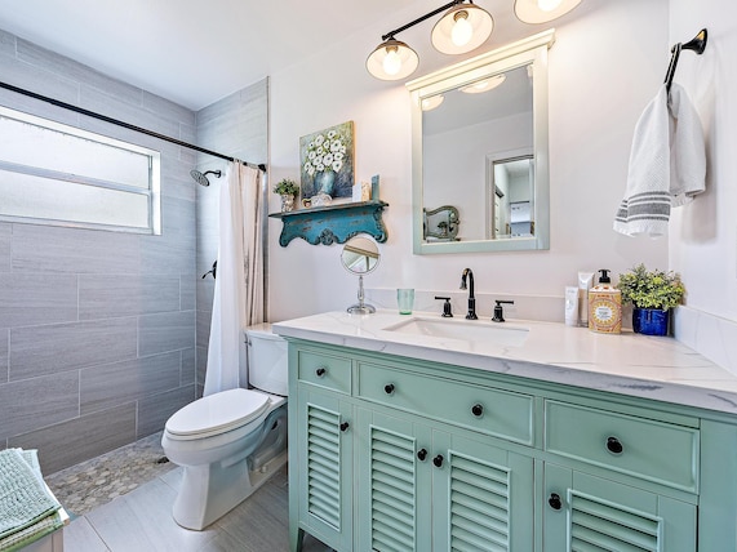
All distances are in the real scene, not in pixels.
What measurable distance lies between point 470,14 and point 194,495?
2.49 metres

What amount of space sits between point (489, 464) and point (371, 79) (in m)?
1.86

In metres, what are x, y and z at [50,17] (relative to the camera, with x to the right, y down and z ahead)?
(-1.67, -1.36, 1.62)

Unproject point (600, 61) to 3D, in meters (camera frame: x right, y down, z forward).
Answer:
(0.88, -0.82, 1.20)

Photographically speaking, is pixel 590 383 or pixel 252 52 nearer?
pixel 590 383

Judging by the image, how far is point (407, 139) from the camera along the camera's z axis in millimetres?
1634

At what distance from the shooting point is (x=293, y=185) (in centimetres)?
202

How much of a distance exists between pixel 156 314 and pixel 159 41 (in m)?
1.76

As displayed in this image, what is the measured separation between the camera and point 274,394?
5.99 ft

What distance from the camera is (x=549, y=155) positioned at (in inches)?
50.9

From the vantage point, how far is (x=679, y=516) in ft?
2.14

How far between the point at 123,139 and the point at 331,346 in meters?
2.22

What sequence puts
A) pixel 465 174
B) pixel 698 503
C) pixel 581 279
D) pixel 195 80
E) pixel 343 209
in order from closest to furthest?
pixel 698 503 → pixel 581 279 → pixel 465 174 → pixel 343 209 → pixel 195 80

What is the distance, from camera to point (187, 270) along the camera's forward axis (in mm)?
2505

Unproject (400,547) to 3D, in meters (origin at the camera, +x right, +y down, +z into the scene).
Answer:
(0.10, 0.89, 1.02)

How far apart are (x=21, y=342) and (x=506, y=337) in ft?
8.38

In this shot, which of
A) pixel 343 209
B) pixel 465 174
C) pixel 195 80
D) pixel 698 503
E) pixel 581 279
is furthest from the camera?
pixel 195 80

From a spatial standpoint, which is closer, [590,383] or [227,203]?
[590,383]

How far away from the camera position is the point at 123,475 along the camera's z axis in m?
1.81

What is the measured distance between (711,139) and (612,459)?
2.81ft

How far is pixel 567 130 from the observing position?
49.7 inches

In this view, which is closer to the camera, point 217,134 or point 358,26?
point 358,26

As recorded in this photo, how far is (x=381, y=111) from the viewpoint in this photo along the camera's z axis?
5.62 ft
